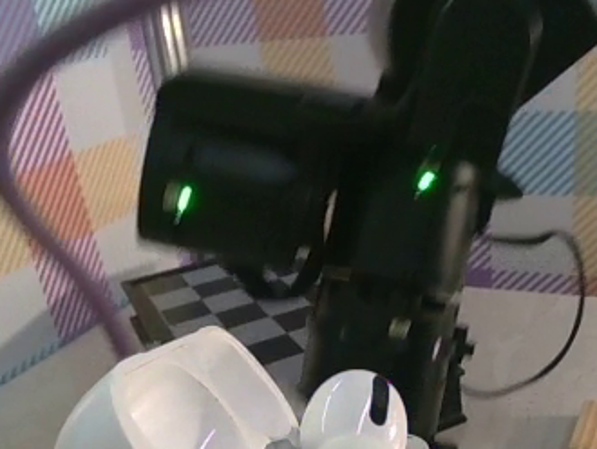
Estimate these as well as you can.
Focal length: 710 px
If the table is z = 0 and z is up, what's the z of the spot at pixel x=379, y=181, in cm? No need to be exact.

It's 23 centimetres up.

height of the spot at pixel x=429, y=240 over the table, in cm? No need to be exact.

It's 21 centimetres up.

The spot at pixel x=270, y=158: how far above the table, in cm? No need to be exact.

It's 25 centimetres up.

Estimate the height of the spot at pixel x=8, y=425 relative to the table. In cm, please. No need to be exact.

Its height is 0 centimetres.

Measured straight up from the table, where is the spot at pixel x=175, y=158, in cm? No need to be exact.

It's 25 centimetres up.

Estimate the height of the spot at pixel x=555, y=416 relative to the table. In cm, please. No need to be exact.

It's 0 centimetres up.

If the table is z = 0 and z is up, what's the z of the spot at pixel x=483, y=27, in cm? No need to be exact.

It's 28 centimetres up.

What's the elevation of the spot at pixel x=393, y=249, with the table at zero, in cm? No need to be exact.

It's 21 centimetres up.

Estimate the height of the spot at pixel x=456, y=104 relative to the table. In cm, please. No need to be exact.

It's 26 centimetres up.

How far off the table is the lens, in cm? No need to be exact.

It's 30 centimetres up.

